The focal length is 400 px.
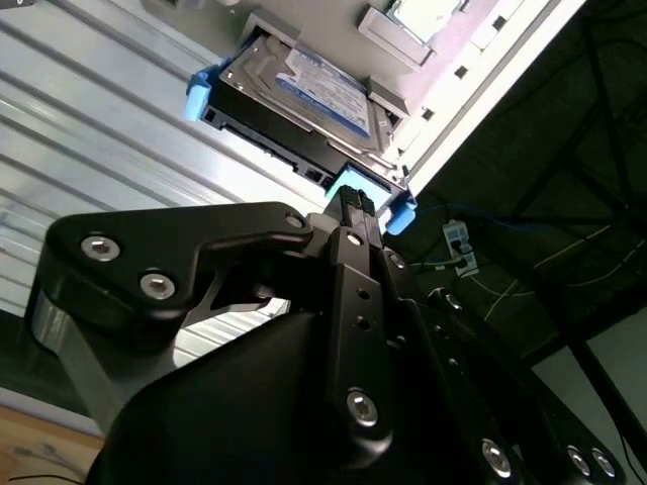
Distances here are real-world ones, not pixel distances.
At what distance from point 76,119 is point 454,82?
320 millimetres

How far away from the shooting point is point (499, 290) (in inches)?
58.80

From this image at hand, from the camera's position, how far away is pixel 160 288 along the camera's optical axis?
7.2 centimetres

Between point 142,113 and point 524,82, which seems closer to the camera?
point 142,113

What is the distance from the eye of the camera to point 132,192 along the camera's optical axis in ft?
1.256

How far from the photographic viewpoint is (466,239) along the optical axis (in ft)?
4.462

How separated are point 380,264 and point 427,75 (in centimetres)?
23.2

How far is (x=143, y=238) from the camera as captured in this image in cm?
8.0

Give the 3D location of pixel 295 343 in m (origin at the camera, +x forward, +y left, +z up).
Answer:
(0.082, 0.005, -0.021)

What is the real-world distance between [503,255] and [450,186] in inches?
13.20

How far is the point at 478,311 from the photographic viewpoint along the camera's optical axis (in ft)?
5.112

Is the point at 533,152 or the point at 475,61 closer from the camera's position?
the point at 475,61

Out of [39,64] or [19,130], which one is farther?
[19,130]

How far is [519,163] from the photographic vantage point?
1.215 metres

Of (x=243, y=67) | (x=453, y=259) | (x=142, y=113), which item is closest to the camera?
(x=243, y=67)

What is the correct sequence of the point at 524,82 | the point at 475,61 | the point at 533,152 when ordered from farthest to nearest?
the point at 533,152 > the point at 524,82 > the point at 475,61

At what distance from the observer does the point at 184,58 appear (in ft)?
1.023

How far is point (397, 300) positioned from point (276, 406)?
0.050 meters

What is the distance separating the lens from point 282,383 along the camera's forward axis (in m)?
0.072

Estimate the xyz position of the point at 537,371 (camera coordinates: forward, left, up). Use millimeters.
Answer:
(1697, -921, -561)

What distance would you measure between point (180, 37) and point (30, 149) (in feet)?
0.597

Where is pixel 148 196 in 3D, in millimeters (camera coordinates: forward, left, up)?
(385, 168, 43)

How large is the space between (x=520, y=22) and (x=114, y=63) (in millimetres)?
311
